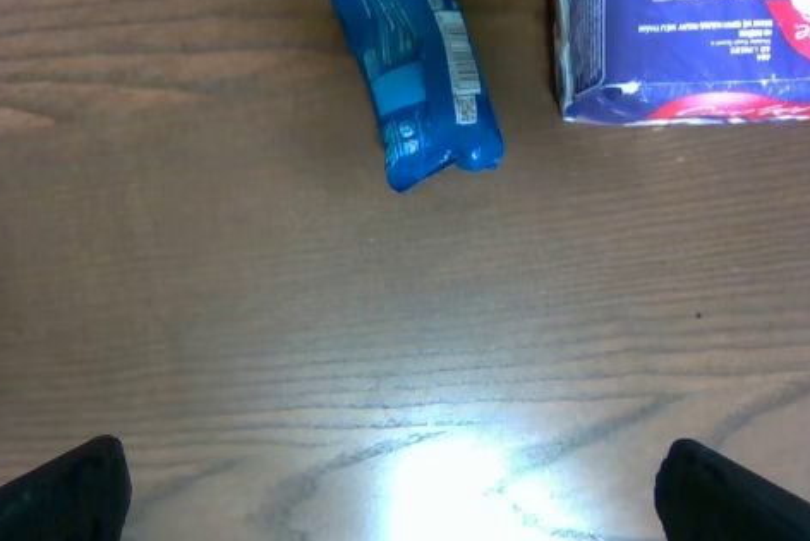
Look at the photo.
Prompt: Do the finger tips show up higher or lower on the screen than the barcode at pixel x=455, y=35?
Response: lower

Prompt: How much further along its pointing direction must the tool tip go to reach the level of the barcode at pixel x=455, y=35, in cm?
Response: 18.2 centimetres

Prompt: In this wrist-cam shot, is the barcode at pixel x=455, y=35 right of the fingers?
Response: yep

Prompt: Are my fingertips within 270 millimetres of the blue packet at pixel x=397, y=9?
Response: yep

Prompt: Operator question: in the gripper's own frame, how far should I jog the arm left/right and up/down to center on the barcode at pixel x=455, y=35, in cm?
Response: 2.8 centimetres right; 5.9 centimetres up

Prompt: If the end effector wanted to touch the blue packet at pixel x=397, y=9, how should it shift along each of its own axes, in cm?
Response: 0.4 centimetres right; 6.9 centimetres up; 18.8 centimetres forward

